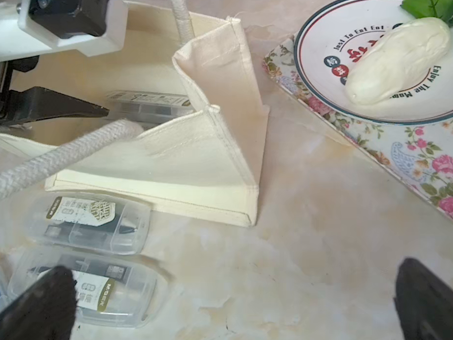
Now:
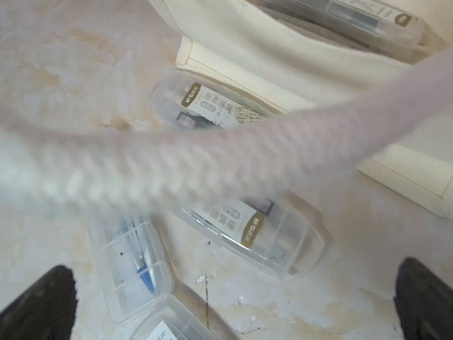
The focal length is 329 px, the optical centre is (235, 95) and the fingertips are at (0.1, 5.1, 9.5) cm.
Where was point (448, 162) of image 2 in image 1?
[236, 185]
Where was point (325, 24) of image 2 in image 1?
[142, 120]
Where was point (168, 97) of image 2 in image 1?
[37, 217]
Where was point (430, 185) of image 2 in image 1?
[236, 207]
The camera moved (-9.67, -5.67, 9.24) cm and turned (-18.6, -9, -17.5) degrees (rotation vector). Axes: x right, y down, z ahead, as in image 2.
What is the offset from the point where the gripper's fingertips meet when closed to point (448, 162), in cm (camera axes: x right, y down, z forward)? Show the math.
Same point in image 1: (236, 185)
Lens distortion: small
With the camera's turn undone = (236, 185) rotated by (18.6, 9, 17.5) degrees = (276, 82)
Disparity in x = 276 - 448 = -172 px
Pixels from centre = 276 - 235 = 41 px
Depth = (focal length × move right - pixels from centre × move ahead) / disparity = (329 × (-9.67) - 41 × 9.24) / (-172) = (-3181.43 - 378.84) / (-172) = -3560.27 / (-172) = 20.7 cm
Right of the camera ≈ 13.4 cm
Down from the camera ≈ 3.9 cm
From the fingertips = (right, down, depth) - fingertips = (13.4, 3.9, 20.7) - (0.1, 5.1, 9.5) = (13.3, -1.2, 11.2) cm
Between the fingers? no
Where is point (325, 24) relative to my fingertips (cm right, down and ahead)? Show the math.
Same point in image 1: (142, 120)
Lens distortion: small
With the camera's turn undone = (142, 120) rotated by (18.6, 9, 17.5) degrees = (206, -8)
Disparity in x = 206 - 325 = -119 px
Pixels from centre = 206 - 235 = -29 px
Depth = (focal length × move right - pixels from centre × move ahead) / disparity = (329 × (-9.67) - (-29) × 9.24) / (-119) = (-3181.43 - (-267.96)) / (-119) = -2913.47 / (-119) = 24.5 cm
Right of the camera ≈ 6.7 cm
Down from the camera ≈ -5.0 cm
From the fingertips = (right, down, depth) - fingertips = (6.7, -5.0, 24.5) - (0.1, 5.1, 9.5) = (6.6, -10.1, 15.0) cm
Between the fingers? no
